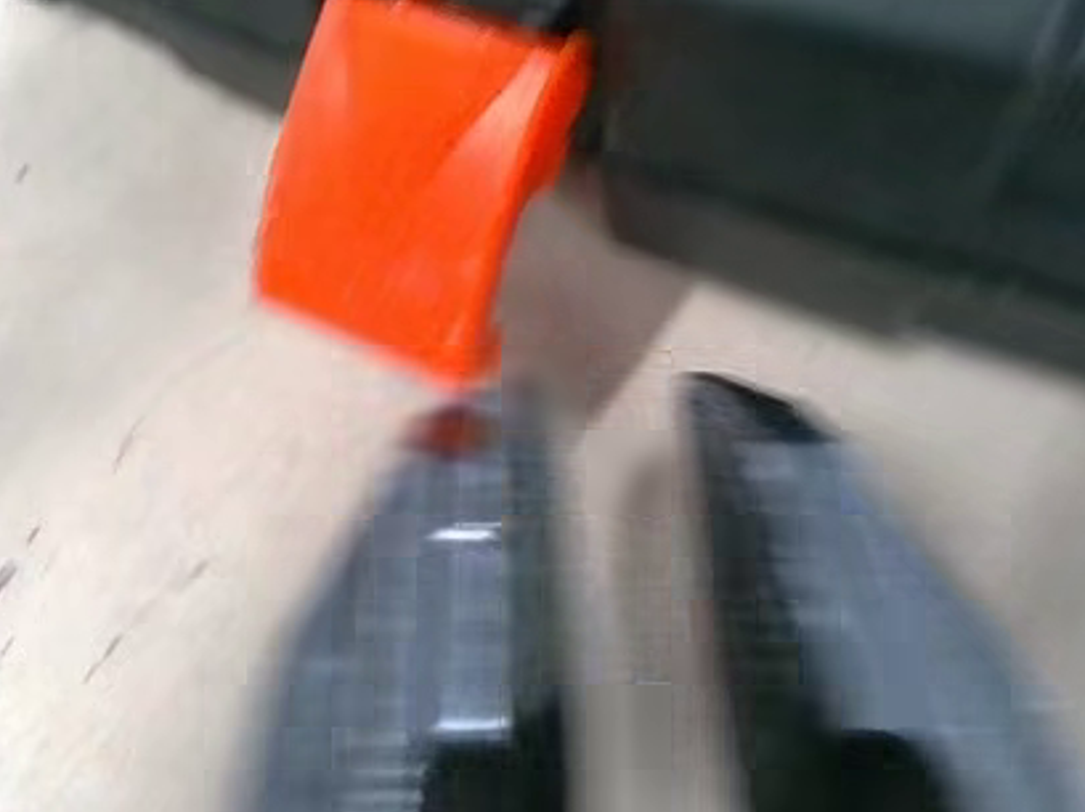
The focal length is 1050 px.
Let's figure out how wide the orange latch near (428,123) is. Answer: 0.024 m
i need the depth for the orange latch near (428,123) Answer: 0.099 m
